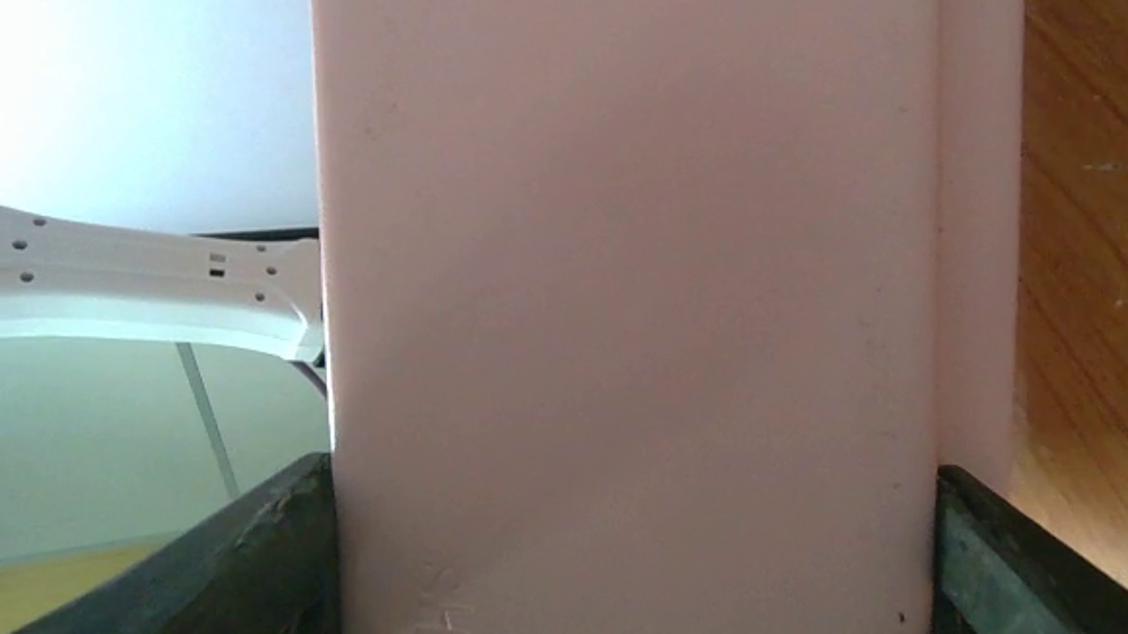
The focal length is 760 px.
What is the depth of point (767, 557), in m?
0.085
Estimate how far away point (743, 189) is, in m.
0.083
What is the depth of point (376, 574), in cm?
8.7
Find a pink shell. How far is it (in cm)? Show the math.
Pixel: (623, 257)
Opposite edges: (323, 235), (1018, 235)
Size in pixels = 1018 − 323 = 695 px
Physical size ≈ 8.2 cm
Distance = focal length × physical size ÷ size in pixels = 760 × 8.2 ÷ 695 = 9.0 cm
